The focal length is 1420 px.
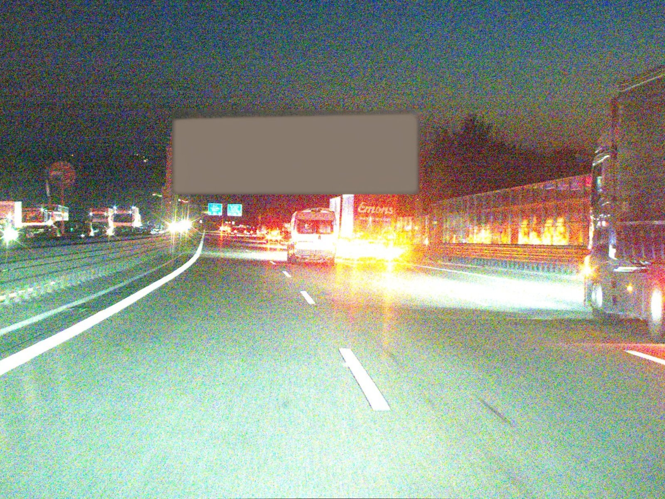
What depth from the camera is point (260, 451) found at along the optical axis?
9.87m

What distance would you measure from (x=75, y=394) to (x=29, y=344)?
18.3 feet

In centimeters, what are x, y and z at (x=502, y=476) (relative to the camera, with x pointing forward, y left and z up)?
(891, -106, -141)

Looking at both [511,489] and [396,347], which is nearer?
[511,489]

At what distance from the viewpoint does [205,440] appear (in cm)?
1038

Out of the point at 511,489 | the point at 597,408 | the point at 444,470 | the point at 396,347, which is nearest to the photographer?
the point at 511,489

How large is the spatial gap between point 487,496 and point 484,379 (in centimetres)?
658

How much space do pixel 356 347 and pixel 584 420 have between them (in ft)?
23.9

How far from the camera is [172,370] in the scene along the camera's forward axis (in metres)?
15.4

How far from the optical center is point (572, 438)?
10644mm

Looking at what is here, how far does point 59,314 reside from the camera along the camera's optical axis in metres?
24.2

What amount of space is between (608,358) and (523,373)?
2.38 meters

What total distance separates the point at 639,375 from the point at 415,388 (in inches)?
117

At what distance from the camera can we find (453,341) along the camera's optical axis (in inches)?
780

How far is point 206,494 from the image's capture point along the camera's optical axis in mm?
8218

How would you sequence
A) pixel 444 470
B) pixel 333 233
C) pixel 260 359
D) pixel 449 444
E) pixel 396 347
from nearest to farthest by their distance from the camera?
1. pixel 444 470
2. pixel 449 444
3. pixel 260 359
4. pixel 396 347
5. pixel 333 233

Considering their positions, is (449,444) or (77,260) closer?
(449,444)

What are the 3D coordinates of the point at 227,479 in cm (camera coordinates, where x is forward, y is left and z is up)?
(876, 65, -140)

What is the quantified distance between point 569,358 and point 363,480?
9.18 meters

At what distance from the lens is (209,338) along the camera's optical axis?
19946 millimetres

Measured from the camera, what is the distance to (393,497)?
8132mm

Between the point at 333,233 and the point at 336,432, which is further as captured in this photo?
the point at 333,233

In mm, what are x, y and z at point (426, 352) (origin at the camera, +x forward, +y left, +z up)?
(18063, -1195, -1289)
